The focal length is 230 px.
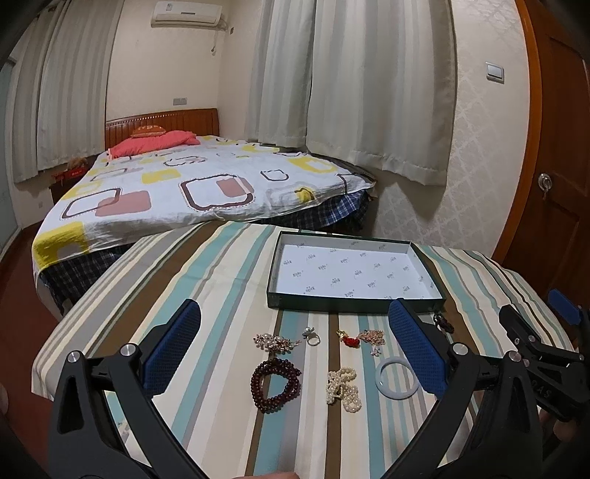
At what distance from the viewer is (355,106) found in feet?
3.15

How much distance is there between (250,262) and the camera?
47.0 centimetres

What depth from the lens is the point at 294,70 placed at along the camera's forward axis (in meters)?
1.16

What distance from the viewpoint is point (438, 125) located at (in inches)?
28.66

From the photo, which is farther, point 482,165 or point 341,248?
point 482,165

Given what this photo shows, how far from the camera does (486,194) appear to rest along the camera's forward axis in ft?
2.32

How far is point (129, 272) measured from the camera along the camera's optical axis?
391 mm

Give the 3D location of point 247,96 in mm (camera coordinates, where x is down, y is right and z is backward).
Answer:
(-1418, -484, -1921)

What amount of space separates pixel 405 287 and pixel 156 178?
955 mm

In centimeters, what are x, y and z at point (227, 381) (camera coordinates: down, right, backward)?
(18.2, -8.6, -23.8)

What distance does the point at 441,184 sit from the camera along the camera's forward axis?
33.67 inches

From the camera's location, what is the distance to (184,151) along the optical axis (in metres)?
1.47

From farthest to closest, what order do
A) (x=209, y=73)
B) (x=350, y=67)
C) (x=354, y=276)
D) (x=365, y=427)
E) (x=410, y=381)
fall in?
(x=209, y=73) > (x=350, y=67) > (x=354, y=276) > (x=410, y=381) > (x=365, y=427)

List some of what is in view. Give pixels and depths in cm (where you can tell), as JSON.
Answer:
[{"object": "shallow dark green box", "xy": [354, 304], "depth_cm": 35.5}, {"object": "ring", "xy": [312, 336]}, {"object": "pearl strand", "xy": [344, 384]}, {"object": "dark red bead bracelet", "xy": [276, 383]}, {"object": "pale jade bangle", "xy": [397, 378]}, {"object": "bed", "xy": [192, 188], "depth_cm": 74.3}]

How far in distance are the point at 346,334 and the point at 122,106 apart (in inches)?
111.01

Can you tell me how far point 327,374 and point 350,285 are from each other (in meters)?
0.20

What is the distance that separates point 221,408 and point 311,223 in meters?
0.86

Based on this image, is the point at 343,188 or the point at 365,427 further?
the point at 343,188
